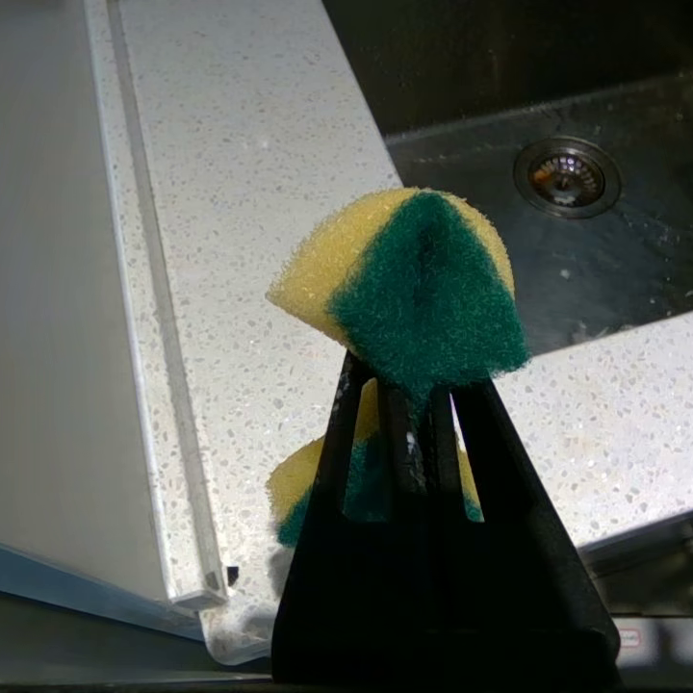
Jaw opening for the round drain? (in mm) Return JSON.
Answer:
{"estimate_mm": 117}
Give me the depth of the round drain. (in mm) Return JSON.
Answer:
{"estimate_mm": 697}
